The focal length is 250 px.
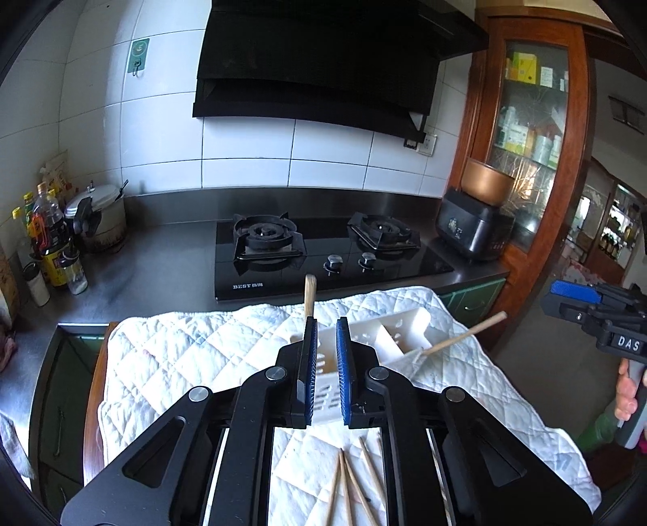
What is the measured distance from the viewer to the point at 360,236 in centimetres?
88.5

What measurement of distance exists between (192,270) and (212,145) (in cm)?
45.5

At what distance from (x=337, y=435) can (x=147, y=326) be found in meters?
0.382

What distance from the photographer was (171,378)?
1.002 ft

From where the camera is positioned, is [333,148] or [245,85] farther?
[333,148]

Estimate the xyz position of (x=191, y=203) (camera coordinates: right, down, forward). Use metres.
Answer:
(-0.486, -0.208, 0.786)

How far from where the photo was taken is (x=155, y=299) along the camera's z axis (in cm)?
47.2

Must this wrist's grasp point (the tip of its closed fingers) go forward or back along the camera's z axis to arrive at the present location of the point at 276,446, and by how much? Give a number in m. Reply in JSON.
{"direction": "forward", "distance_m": 0.126}

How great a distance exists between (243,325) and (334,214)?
27.38 inches

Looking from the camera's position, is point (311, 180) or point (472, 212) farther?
point (311, 180)

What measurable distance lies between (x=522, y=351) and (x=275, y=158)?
6.009 ft

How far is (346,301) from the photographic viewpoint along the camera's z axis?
1.774ft

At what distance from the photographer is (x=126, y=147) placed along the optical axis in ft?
1.956

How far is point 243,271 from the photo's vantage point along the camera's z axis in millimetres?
612

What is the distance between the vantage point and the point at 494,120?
2.821 feet

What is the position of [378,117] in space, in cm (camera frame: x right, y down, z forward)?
(19.8, -54.5, 82.1)

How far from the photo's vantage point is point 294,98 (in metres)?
0.696

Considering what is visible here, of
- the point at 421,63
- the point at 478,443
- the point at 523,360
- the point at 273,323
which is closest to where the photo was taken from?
the point at 478,443

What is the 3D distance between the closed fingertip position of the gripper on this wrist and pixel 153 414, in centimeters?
32.9

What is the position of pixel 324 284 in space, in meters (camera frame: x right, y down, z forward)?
(-0.004, 0.056, 0.622)

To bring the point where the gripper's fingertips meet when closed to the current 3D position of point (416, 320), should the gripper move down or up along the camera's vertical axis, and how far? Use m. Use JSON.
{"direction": "down", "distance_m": 0.050}

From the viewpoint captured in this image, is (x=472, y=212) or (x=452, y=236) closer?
(x=472, y=212)

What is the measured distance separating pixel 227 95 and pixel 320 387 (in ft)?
2.679

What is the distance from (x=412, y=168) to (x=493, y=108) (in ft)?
1.838

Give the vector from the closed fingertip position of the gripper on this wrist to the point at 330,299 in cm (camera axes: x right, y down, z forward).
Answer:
(1.0, 5.3, 44.7)

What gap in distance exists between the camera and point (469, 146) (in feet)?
3.331

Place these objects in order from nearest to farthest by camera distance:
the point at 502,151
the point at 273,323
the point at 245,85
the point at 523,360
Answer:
the point at 273,323, the point at 245,85, the point at 502,151, the point at 523,360
